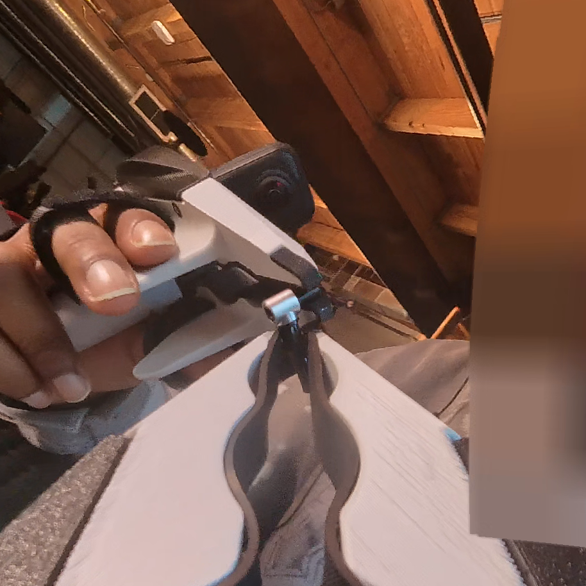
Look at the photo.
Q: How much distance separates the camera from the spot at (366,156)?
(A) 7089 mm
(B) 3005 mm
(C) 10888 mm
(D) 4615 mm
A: D
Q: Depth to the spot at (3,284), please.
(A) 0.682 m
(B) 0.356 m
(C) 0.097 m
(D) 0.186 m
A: D
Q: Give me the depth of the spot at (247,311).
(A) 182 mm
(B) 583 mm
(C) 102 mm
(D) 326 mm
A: A
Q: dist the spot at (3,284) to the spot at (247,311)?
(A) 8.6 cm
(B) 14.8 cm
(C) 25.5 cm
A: A
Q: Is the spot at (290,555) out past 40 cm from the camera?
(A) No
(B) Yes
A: A
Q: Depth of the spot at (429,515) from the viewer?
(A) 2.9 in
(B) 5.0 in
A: A
